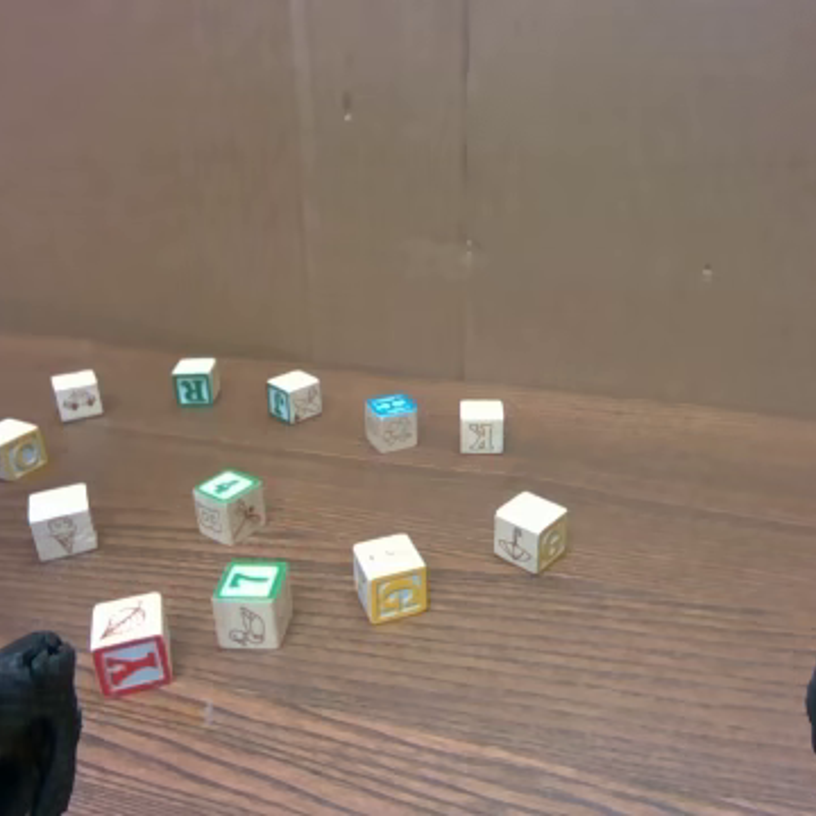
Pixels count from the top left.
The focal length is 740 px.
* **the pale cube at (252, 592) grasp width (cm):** 3.6
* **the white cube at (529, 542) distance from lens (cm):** 39.8
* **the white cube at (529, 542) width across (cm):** 4.2
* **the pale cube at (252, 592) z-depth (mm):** 344
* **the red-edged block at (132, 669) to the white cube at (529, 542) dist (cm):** 20.1
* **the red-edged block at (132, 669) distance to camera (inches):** 12.7
